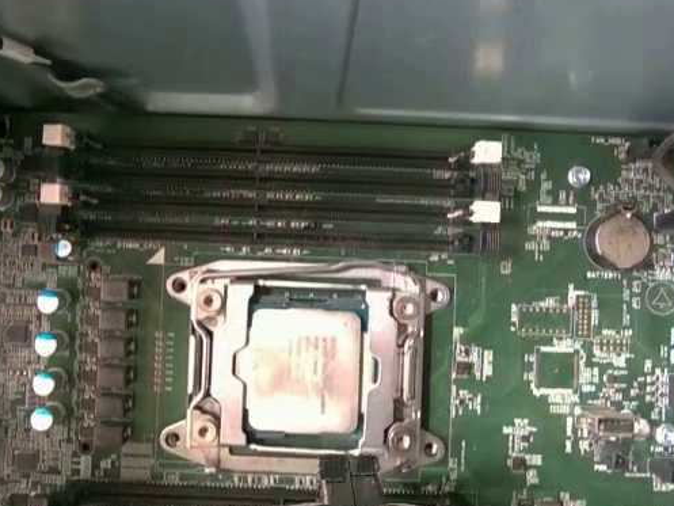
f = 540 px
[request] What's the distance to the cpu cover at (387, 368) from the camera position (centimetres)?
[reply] 18.9 cm.
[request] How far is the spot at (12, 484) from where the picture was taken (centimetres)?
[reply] 18.6 cm.
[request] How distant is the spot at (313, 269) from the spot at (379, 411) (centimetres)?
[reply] 5.5 cm.
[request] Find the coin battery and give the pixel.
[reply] (621, 235)
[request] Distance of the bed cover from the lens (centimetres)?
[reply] No bed cover in view, so I can't say.
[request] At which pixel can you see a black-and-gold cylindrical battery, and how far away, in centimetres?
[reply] I can't find the black-and-gold cylindrical battery in this picture.
